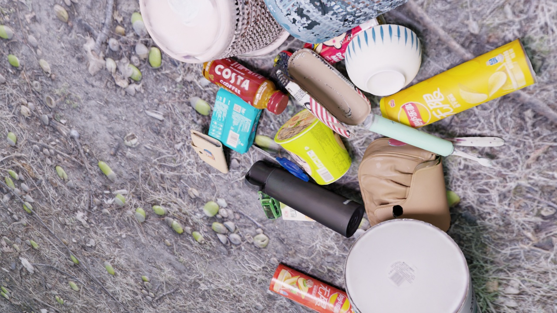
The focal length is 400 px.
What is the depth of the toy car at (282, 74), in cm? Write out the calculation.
Edges: (286, 50), (283, 92)
Actual size across the view: about 7.8 cm
Size in the image = sqrt((286 - 283)^2 + (92 - 50)^2) = 42 px
Distance = focal length * actual size / size in the image = 400 * 7.8 / 42 = 74.3 cm
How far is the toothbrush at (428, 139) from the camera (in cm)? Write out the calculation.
Edges: (365, 120), (492, 164)
Actual size across the view: about 21.4 cm
Size in the image = sqrt((492 - 365)^2 + (164 - 120)^2) = 134 px
Distance = focal length * actual size / size in the image = 400 * 21.4 / 134 = 63.9 cm
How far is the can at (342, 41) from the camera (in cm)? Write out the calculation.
Edges: (304, 47), (383, 17)
Actual size across the view: about 13.8 cm
Size in the image = sqrt((383 - 304)^2 + (47 - 17)^2) = 85 px
Distance = focal length * actual size / size in the image = 400 * 13.8 / 85 = 64.9 cm
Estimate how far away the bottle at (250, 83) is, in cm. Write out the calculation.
Edges: (205, 62), (285, 108)
Actual size across the view: about 17.1 cm
Size in the image = sqrt((285 - 205)^2 + (108 - 62)^2) = 92 px
Distance = focal length * actual size / size in the image = 400 * 17.1 / 92 = 74.3 cm
